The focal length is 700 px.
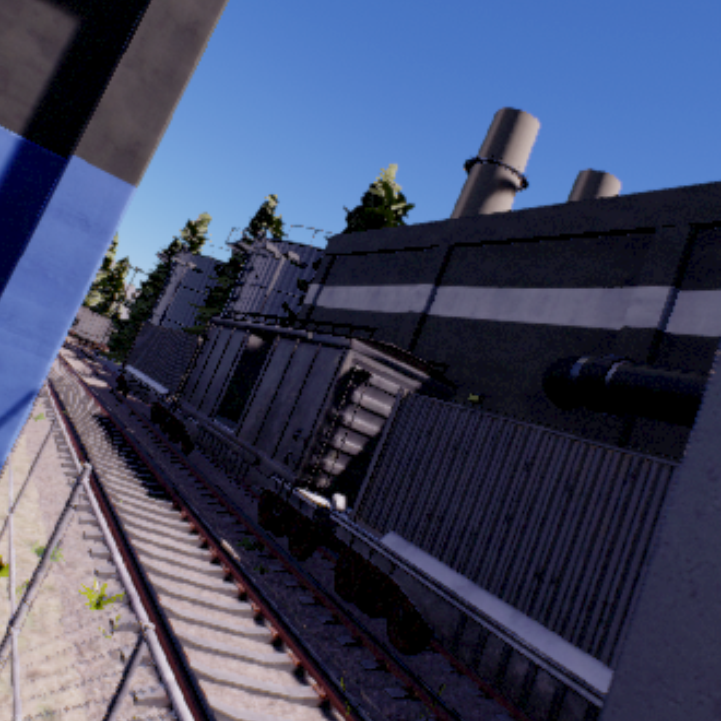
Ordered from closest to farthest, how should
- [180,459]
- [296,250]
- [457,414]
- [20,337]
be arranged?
[20,337] < [457,414] < [180,459] < [296,250]

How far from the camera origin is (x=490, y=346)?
65.1 ft

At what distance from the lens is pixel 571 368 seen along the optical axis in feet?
49.0

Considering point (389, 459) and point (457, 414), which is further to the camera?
point (389, 459)

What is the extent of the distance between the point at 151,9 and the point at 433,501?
339 inches

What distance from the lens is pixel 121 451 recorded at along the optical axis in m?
19.7

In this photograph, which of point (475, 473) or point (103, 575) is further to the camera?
point (475, 473)

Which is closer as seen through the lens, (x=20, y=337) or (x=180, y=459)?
(x=20, y=337)

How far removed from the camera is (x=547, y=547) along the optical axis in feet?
31.2

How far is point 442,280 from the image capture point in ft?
76.1

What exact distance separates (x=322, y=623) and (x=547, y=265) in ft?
37.7

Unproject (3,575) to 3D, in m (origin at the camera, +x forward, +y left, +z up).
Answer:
(8.06, 4.12, -2.43)

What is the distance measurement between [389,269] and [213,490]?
11.3m

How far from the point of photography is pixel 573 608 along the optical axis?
350 inches

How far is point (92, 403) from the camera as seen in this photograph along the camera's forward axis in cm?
2736

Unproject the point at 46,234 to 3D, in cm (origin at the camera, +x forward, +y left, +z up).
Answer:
(899, 420, 170)

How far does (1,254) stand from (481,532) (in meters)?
7.86

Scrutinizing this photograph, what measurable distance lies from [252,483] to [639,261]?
1056 centimetres

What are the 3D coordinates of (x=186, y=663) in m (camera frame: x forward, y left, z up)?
(7.17, 1.75, -2.97)

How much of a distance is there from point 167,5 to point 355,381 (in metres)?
8.61

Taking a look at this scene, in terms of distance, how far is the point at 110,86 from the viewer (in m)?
9.14

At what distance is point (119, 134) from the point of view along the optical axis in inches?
365

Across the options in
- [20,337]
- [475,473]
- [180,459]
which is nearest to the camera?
[20,337]
